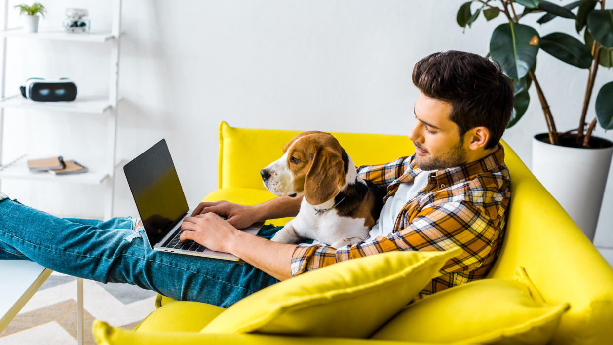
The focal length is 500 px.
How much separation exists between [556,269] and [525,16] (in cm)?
216

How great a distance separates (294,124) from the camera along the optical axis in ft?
9.85

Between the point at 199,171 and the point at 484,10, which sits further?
the point at 199,171

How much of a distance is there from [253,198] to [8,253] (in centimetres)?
98

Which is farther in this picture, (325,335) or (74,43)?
(74,43)

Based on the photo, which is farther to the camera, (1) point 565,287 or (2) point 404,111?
(2) point 404,111

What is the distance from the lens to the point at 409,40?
2828mm

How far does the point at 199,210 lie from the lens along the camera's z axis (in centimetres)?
171

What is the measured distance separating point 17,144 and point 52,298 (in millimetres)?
1297

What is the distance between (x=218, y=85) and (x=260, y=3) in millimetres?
524

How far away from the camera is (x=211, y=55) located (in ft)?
9.57

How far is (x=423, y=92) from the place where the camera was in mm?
1312

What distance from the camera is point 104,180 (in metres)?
3.05

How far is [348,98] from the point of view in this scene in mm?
2941

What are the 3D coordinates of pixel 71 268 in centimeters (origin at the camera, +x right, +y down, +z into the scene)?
(-65, 27, 140)

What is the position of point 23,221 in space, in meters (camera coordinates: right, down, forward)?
(-0.79, 0.14, 1.42)

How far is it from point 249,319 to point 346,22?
7.64 feet

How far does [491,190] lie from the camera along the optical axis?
124cm

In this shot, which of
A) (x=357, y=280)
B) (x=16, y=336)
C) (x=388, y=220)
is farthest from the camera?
(x=16, y=336)

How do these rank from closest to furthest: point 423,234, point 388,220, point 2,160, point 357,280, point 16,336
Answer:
point 357,280
point 423,234
point 388,220
point 16,336
point 2,160

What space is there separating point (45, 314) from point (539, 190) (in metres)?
1.94

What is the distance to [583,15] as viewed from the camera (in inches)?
91.6

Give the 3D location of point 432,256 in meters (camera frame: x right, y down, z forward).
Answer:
(0.22, 0.14, 0.87)
